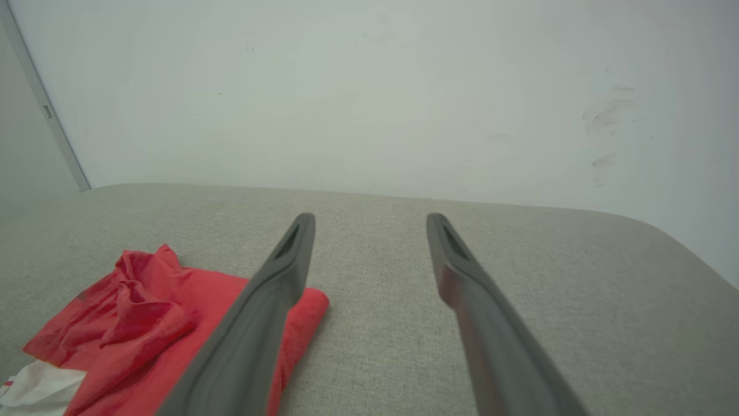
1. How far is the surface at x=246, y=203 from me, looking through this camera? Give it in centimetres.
Its depth is about 47.2 cm.
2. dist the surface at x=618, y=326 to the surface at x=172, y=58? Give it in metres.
My estimate is 0.933 m.
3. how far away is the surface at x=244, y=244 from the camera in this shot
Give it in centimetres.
That's 35.5 cm.
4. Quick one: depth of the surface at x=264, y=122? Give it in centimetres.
I'd say 68.7 cm.
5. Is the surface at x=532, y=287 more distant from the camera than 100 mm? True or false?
True
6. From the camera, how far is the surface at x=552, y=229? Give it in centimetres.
Close to 37.7 cm.
